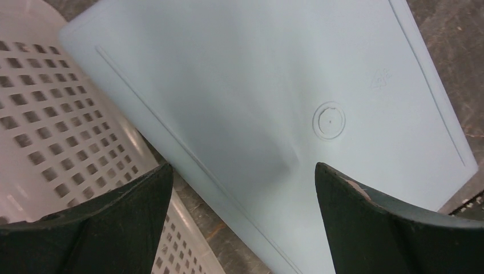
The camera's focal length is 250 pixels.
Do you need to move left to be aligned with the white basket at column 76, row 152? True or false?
True

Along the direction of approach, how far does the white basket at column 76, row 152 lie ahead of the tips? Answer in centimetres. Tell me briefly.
Looks like 0.9 cm.

